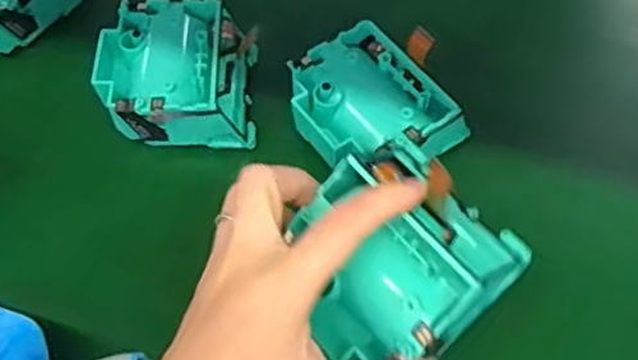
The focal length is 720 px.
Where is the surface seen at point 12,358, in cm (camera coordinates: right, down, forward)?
(-11.6, 6.6, 27.4)

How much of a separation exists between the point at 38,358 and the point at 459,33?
0.634 meters

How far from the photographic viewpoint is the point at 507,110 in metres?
0.856

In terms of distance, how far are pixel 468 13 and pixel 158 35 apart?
0.501 metres

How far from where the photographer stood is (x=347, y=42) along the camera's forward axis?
37.6 cm

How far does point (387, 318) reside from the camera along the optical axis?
0.911 ft

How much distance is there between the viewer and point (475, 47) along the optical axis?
2.690ft

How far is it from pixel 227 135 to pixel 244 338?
14.2cm

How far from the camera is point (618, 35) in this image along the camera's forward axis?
2.578 feet

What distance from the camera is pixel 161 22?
1.251ft

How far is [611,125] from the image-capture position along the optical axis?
830mm

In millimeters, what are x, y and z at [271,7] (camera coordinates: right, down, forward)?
(-48, -175, 710)

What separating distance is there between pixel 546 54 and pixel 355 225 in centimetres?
62.8

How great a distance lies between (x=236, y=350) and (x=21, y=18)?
24.8 centimetres

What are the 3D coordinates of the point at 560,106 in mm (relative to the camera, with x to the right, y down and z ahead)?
(282, -88, 840)

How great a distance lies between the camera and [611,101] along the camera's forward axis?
2.692ft

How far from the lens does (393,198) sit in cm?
27.2
